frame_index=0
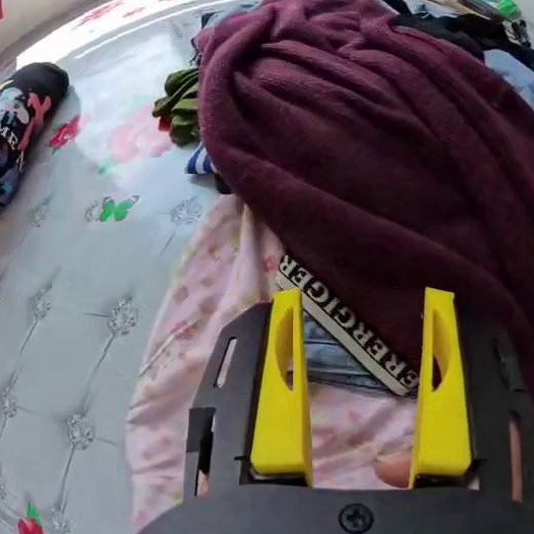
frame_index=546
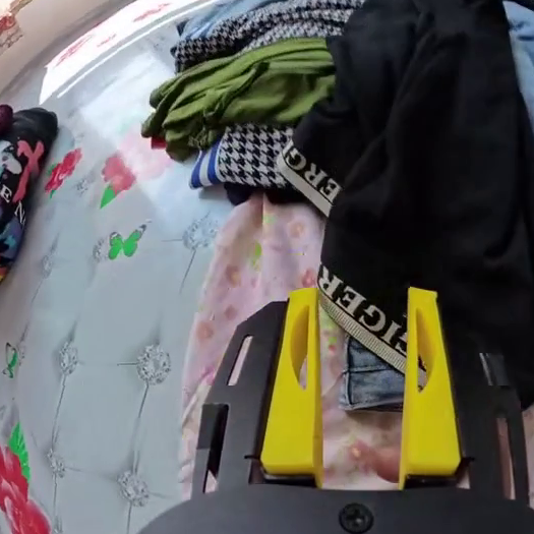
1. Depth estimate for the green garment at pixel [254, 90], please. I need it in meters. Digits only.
0.246
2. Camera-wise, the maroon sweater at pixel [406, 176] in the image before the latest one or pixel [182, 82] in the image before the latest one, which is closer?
maroon sweater at pixel [406, 176] in the image before the latest one
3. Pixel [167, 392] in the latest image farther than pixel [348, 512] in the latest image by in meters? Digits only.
0.167
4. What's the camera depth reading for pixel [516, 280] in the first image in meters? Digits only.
0.168
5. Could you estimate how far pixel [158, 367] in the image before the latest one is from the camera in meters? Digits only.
0.223
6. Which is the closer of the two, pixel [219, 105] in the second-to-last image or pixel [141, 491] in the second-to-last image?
pixel [141, 491] in the second-to-last image
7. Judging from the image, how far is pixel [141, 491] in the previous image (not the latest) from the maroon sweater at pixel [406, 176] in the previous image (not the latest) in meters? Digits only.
0.315
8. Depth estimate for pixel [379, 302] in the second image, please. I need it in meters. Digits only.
0.161
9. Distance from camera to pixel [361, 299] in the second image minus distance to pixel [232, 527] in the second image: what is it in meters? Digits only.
0.125
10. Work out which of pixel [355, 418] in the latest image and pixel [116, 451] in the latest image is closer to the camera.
pixel [355, 418] in the latest image
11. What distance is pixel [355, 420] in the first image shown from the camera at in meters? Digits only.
0.188
